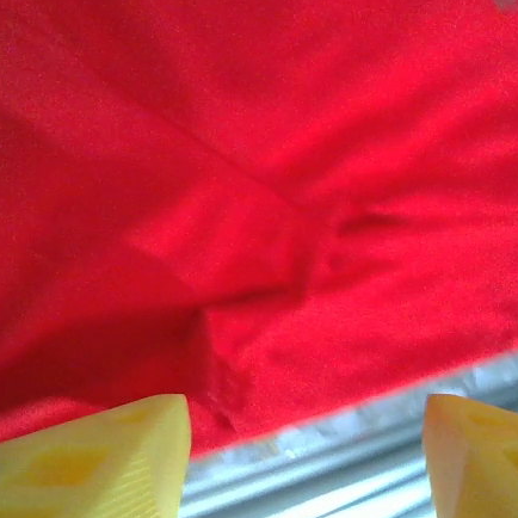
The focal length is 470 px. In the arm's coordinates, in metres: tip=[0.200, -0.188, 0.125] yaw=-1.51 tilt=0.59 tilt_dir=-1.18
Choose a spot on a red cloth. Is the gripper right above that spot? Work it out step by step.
Red cloth: at (278, 190)
Spot straight below the gripper: (158, 273)
Error right in the picture: about 0.053 m
Error up in the picture: about 0.028 m
Picture right, in the arm's axes = (cos(yaw), sin(yaw)) = (cos(-1.51), sin(-1.51)) = (0.061, -0.998)
Picture up, in the arm's axes = (-sin(yaw), cos(yaw)) = (0.998, 0.061)
Move = error right * picture right + error up * picture up = 0.053 * (0.061, -0.998) + 0.028 * (0.998, 0.061) = (0.031, -0.051) m
Target = tip + move = (0.200, -0.188) + (0.031, -0.051) = (0.231, -0.239) m
Length of the move = sqrt(0.031^2 + (-0.051)^2) = 0.060 m
Lined up (within 0.02 m)? 0.060 >= 0.02, so no
